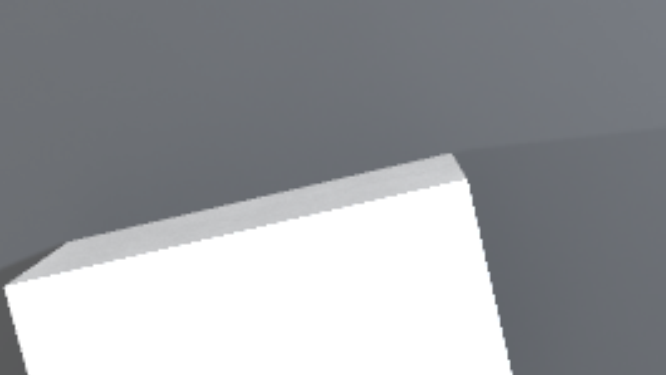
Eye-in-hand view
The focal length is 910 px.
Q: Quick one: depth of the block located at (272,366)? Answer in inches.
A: Somewhere near 4.0 inches.
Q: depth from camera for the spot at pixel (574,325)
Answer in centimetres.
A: Roughly 12.4 centimetres.
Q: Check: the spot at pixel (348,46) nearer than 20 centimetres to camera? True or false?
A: True
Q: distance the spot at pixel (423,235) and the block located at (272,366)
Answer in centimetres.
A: Just about 2.2 centimetres.
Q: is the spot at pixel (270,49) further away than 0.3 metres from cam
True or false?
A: False
